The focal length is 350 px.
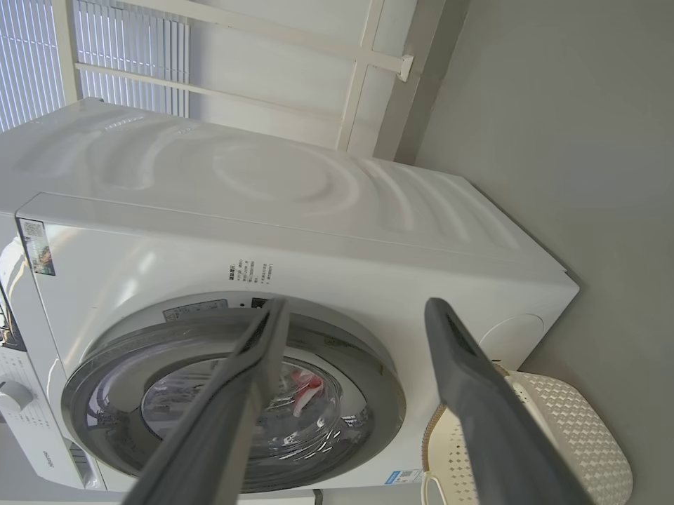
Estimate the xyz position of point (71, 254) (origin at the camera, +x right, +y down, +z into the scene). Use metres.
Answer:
(-0.272, 0.002, 0.354)

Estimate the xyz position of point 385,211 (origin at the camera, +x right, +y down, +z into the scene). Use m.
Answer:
(0.074, -0.062, 0.519)

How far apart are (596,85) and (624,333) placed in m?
0.361

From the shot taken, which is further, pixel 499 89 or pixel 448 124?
pixel 448 124

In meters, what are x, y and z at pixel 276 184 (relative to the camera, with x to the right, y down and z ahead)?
(-0.089, -0.101, 0.515)

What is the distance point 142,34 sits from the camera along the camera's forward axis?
3.185ft

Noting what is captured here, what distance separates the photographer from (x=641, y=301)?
0.411 meters

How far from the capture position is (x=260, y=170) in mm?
548

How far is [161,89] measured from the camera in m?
1.051

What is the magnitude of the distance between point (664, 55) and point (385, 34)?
815 mm

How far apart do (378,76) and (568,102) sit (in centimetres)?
66.2

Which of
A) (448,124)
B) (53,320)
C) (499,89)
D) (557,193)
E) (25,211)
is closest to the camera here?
(25,211)

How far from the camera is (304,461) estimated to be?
1.992 feet

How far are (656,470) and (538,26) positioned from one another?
719mm

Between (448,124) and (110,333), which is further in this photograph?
(448,124)

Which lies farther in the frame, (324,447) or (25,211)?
(324,447)

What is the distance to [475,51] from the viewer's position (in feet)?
2.665

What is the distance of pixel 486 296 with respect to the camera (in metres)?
0.458

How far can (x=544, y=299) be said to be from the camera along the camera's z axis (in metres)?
0.481

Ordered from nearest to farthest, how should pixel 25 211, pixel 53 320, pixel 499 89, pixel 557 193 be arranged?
pixel 25 211 < pixel 53 320 < pixel 557 193 < pixel 499 89

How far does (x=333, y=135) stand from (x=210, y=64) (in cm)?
42.1

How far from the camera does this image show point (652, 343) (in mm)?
395

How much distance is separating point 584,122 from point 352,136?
765mm
